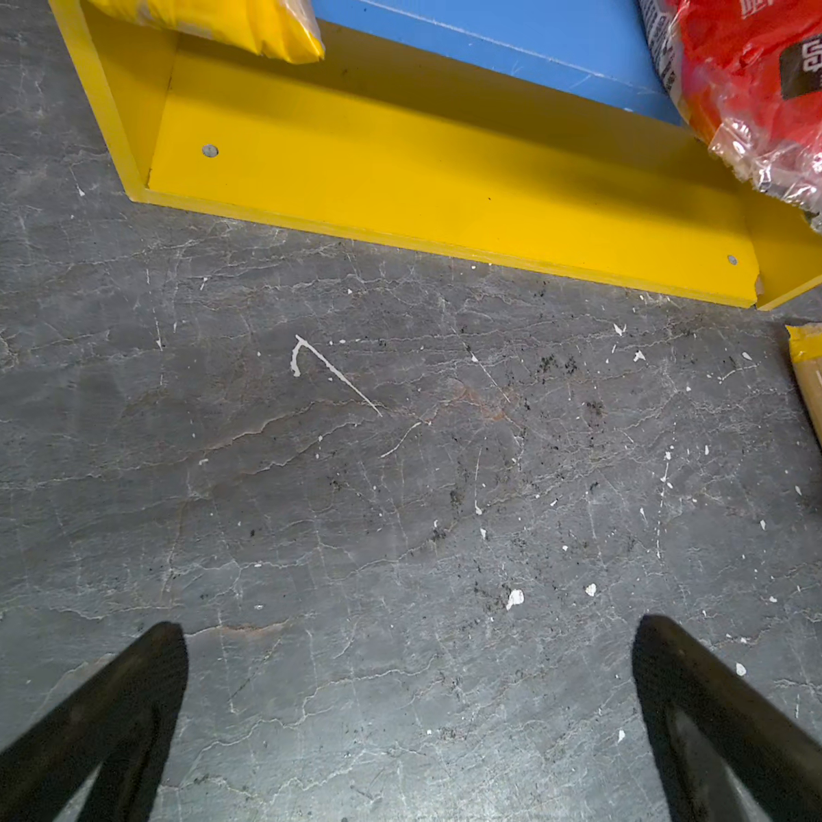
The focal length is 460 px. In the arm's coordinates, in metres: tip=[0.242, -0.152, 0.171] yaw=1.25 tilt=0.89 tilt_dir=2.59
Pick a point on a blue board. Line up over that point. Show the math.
Blue board: at (566, 44)
Going straight down, the gripper lands at: (322, 620)
Gap right in the picture ≈ 0.079 m
Gap up in the picture ≈ 0.228 m
Picture right, in the arm's axes = (cos(yaw), sin(yaw)) = (cos(1.25), sin(1.25)) = (0.315, 0.949)
Picture up, in the arm's axes = (-sin(yaw), cos(yaw)) = (-0.949, 0.315)
Move = gap right · picture right + gap up · picture up = 0.079 · (0.315, 0.949) + 0.228 · (-0.949, 0.315) = (-0.191, 0.147) m
New position = tip + move = (0.242, -0.152) + (-0.191, 0.147) = (0.051, -0.005) m
Distance to move = √((-0.191)² + 0.147²) = 0.241 m
Lined up before moving (within 0.02 m)? 0.241 ≥ 0.02, so no
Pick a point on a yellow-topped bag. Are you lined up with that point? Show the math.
Yellow-topped bag: at (251, 32)
Going straight down, the gripper lands at: (322, 620)
Gap right in the picture ≈ -0.051 m
Gap up in the picture ≈ 0.165 m
Picture right, in the arm's axes = (cos(yaw), sin(yaw)) = (cos(1.25), sin(1.25)) = (0.315, 0.949)
Picture up, in the arm's axes = (-sin(yaw), cos(yaw)) = (-0.949, 0.315)
Move = gap right · picture right + gap up · picture up = -0.051 · (0.315, 0.949) + 0.165 · (-0.949, 0.315) = (-0.173, 0.004) m
New position = tip + move = (0.242, -0.152) + (-0.173, 0.004) = (0.069, -0.148) m
Distance to move = √((-0.173)² + 0.004²) = 0.173 m
Lined up (within 0.02 m)? 0.173 ≥ 0.02, so no
